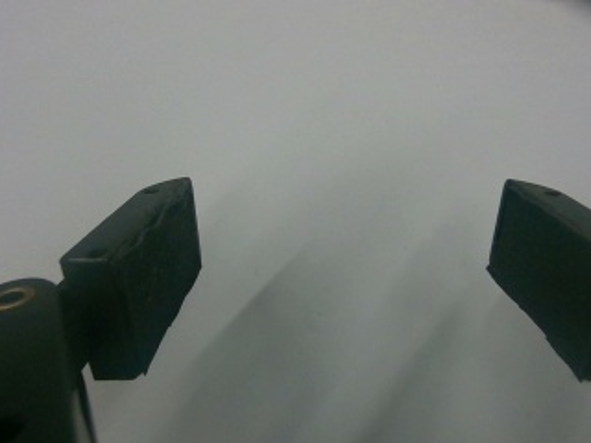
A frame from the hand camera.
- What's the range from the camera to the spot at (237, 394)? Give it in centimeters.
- Around 10.5 centimeters.
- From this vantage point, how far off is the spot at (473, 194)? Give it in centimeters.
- Around 12.8 centimeters.
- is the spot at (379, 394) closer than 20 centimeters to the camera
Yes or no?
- Yes.
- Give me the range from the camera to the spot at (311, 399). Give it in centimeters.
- Around 10.2 centimeters.
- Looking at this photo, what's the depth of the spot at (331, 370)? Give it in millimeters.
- Around 105 millimeters.
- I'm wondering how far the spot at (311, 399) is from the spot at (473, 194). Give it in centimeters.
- Around 8.1 centimeters.
